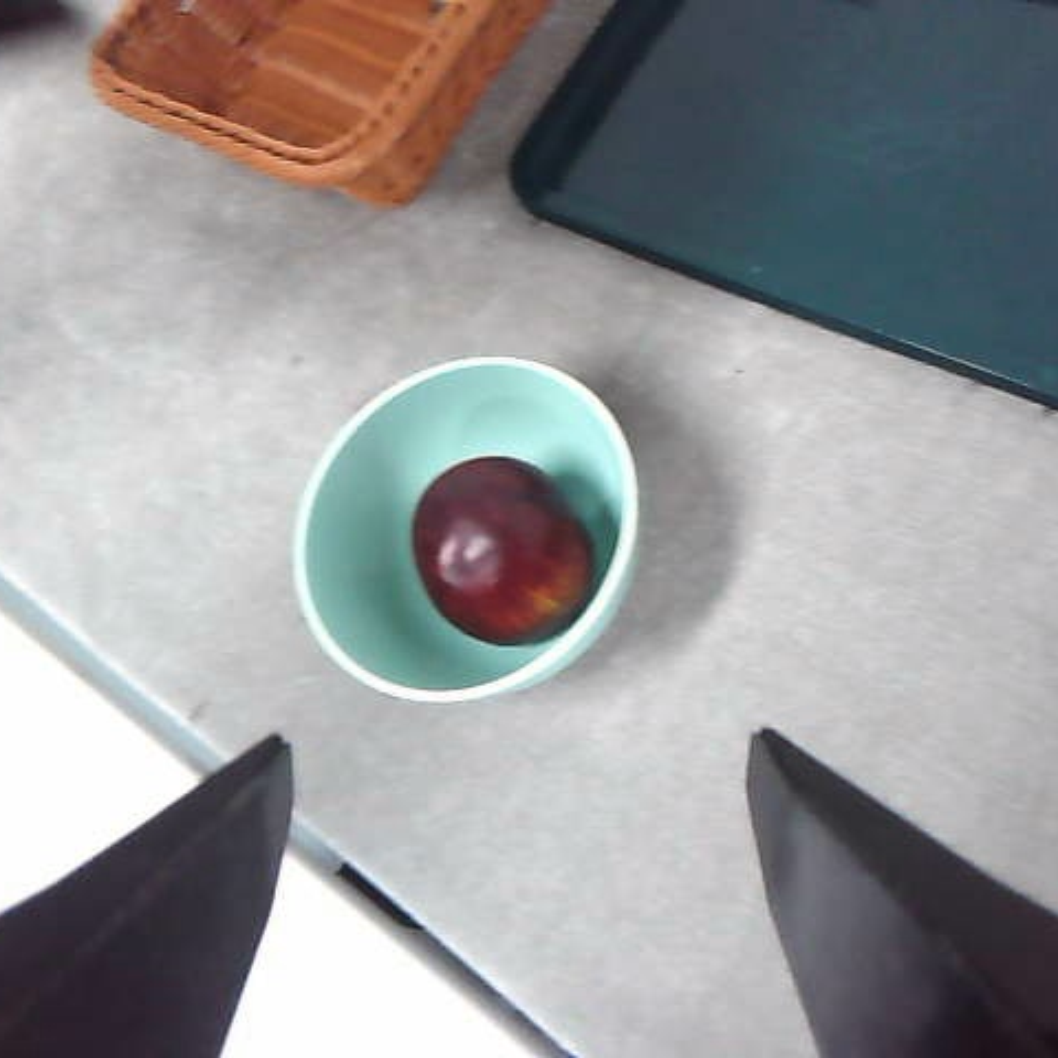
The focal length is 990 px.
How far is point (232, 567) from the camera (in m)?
0.420
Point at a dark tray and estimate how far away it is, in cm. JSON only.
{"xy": [962, 181], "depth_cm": 36.1}
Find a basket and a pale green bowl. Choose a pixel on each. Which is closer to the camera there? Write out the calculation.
Basket: pixel (325, 93), depth: about 48.8 cm
Pale green bowl: pixel (490, 406), depth: about 36.2 cm
Depths: 36.2 < 48.8
Closer: pale green bowl
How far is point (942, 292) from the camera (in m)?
0.349
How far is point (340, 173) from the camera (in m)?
0.395
